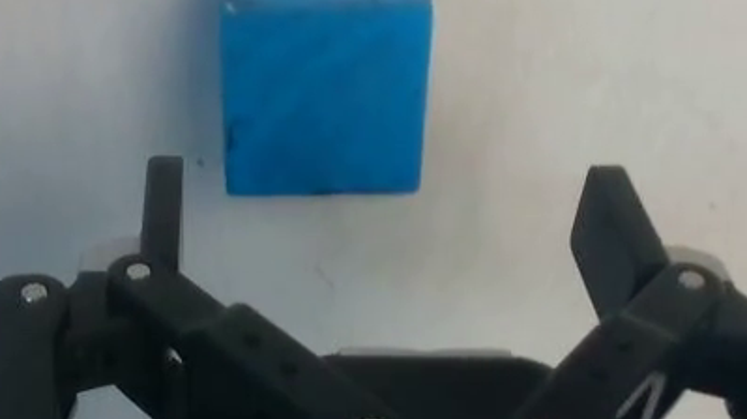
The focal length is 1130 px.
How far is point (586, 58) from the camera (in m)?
0.32
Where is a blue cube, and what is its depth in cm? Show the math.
Pixel: (322, 60)
Edge pixels: (220, 67), (429, 63)
Span in the image = sqrt((429 - 220)^2 + (67 - 63)^2) = 209 px
Actual span: about 4.8 cm
Depth = focal length * actual span / span in the image = 1130 * 4.8 / 209 = 26.0 cm
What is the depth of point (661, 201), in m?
0.35
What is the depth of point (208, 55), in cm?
31.8
